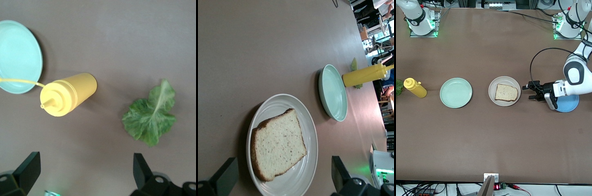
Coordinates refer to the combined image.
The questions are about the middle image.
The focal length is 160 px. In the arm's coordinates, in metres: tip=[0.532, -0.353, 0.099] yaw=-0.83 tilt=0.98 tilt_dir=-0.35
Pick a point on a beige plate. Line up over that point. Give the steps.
Beige plate: pixel (304, 174)
Spot straight below the gripper: (228, 157)
Error right in the picture ≈ 0.179 m
Error up in the picture ≈ -0.042 m
Picture right, in the arm's axes = (cos(yaw), sin(yaw)) = (cos(-0.83), sin(-0.83)) = (0.675, -0.738)
Picture up, in the arm's axes = (-sin(yaw), cos(yaw)) = (0.738, 0.675)
Move = error right × picture right + error up × picture up = 0.179 × (0.675, -0.738) + (-0.042) × (0.738, 0.675) = (0.090, -0.160) m
Goal = tip + move = (0.532, -0.353) + (0.090, -0.160) = (0.622, -0.513) m
Distance to move = √(0.090² + (-0.160)²) = 0.184 m
Lined up before the move (within 0.02 m)? 0.184 ≥ 0.02, so no
